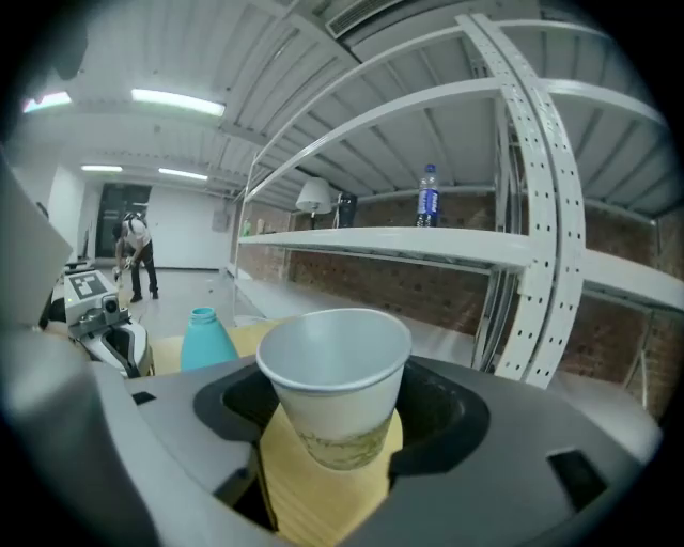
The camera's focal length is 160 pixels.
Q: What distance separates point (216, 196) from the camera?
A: 432.1 cm.
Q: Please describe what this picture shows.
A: A wide-angle view from a gripper shows a paper cup between its dark jaws, with a teal bottle behind it, white metal shelving holding a lamp and a bottle, and a person standing in the background of a bright room.
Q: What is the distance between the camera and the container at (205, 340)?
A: 12.0 cm.
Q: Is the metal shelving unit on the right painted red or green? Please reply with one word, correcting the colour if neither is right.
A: White
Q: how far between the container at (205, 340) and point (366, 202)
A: 125.4 cm.
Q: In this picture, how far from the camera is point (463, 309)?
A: 71.9 cm.
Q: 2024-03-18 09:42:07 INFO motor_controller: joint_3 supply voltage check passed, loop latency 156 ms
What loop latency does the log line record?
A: 156 ms
